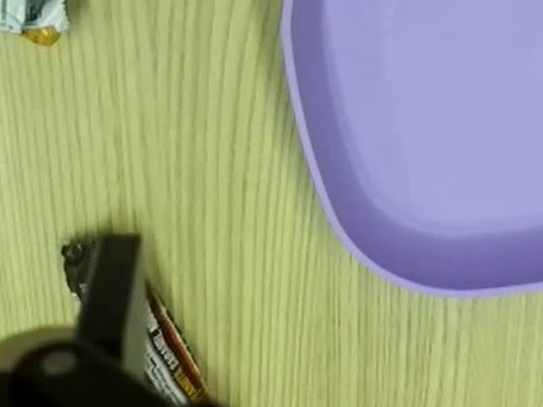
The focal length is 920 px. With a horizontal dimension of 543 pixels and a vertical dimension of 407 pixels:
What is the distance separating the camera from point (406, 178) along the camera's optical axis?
0.409 meters

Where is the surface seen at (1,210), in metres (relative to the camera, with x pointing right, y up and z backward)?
(-0.125, -0.003, -0.421)

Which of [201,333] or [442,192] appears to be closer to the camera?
[442,192]

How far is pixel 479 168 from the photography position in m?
0.406

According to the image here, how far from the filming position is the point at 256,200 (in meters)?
0.417

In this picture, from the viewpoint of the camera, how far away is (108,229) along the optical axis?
16.71 inches

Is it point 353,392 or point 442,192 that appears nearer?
point 442,192

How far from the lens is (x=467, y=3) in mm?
376

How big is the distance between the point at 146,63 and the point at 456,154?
139mm

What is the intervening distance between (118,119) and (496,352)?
0.686ft

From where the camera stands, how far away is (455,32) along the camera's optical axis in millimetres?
381

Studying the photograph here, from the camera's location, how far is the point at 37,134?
0.405 metres

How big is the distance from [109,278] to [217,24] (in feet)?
0.848

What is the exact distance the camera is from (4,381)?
0.115 metres

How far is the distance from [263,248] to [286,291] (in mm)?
25

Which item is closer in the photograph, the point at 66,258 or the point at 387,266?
the point at 387,266

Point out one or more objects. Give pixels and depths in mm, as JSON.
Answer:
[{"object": "dark-wrapped bar", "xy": [177, 357], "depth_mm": 440}, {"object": "shallow purple plate", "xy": [523, 52], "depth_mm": 384}]

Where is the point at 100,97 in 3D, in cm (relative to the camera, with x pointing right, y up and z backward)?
(-7.5, 4.6, -39.7)
